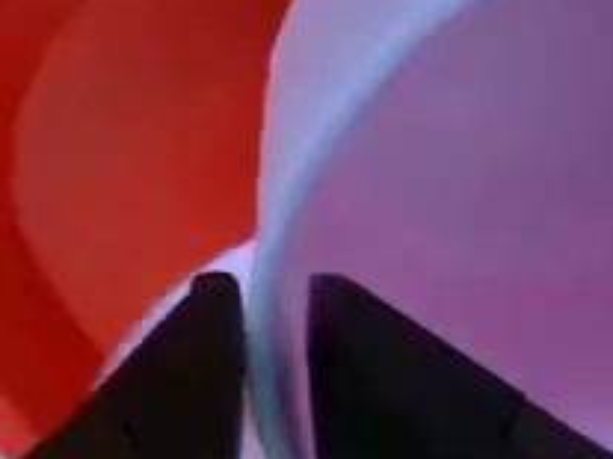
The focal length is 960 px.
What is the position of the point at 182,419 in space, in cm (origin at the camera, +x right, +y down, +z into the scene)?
(-0.9, 1.4, 7.1)

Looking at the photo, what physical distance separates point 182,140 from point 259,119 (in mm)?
16

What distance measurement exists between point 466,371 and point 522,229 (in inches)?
4.30

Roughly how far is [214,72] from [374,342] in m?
0.106

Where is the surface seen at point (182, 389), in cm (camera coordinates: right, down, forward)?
(-1.0, 1.2, 7.6)

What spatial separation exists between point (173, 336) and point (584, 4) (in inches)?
4.46

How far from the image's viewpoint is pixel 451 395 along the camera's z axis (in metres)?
0.077

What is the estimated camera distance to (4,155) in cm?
18.5

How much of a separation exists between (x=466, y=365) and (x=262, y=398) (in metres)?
0.022

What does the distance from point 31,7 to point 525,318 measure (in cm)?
10.5

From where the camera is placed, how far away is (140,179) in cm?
19.1

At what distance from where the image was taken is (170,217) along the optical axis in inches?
7.66

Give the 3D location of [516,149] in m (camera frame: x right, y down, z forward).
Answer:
(0.037, -0.015, 0.183)

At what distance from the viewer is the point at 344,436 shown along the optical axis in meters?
0.088

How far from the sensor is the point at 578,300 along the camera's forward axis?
18.1 cm

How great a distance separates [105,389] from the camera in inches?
2.98

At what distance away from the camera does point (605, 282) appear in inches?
7.15

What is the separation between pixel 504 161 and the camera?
184mm
